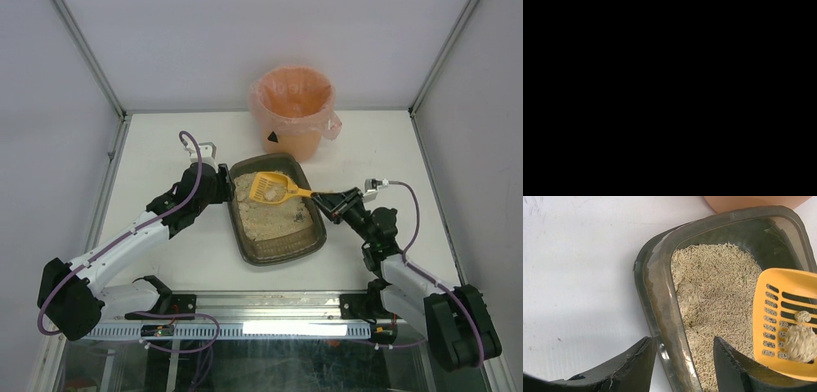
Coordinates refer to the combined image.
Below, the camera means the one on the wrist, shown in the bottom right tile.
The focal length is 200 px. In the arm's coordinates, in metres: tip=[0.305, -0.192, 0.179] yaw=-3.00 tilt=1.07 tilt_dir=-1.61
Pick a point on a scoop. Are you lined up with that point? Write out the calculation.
Scoop: at (795, 320)
Spot straight below the gripper: (660, 343)
Gap right in the image ≈ 0.123 m
Gap up in the image ≈ 0.023 m
Image right, in the arm's axes = (cos(yaw), sin(yaw)) = (cos(-3.00), sin(-3.00)) = (-0.990, -0.141)
Image up, in the arm's axes = (-sin(yaw), cos(yaw)) = (0.141, -0.990)
Move = gap right × image right + gap up × image up = 0.123 × (-0.990, -0.141) + 0.023 × (0.141, -0.990) = (-0.119, -0.040) m
Goal = tip + move = (0.305, -0.192) + (-0.119, -0.040) = (0.186, -0.232) m
Distance to move = √((-0.119)² + (-0.040)²) = 0.126 m
Lined up (within 0.02 m)? 0.126 ≥ 0.02, so no
